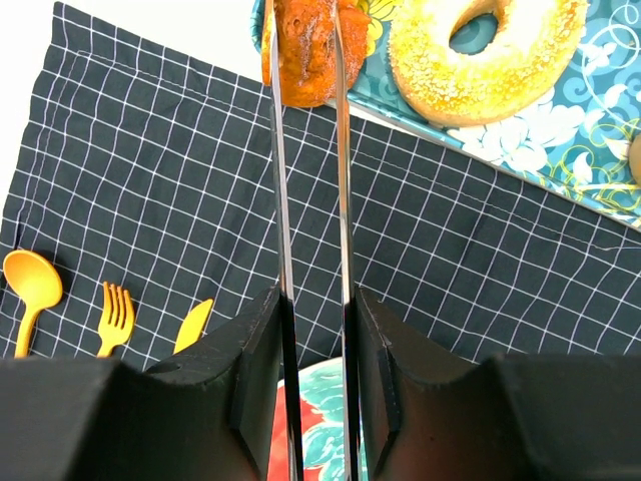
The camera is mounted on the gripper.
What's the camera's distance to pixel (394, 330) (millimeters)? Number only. 97
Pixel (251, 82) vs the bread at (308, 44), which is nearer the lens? bread at (308, 44)
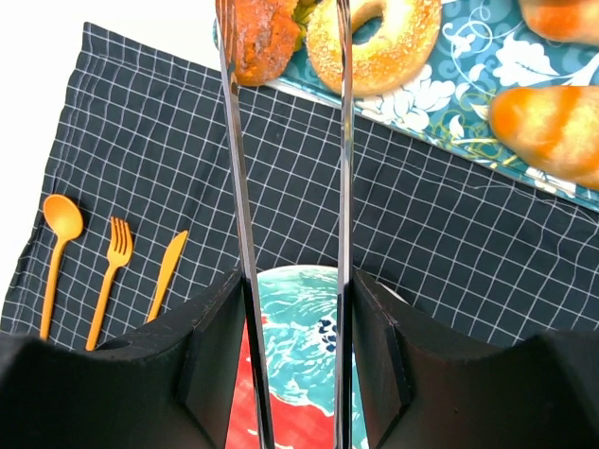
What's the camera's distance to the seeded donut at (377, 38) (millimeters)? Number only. 251
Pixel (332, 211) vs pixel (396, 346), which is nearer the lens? pixel (396, 346)
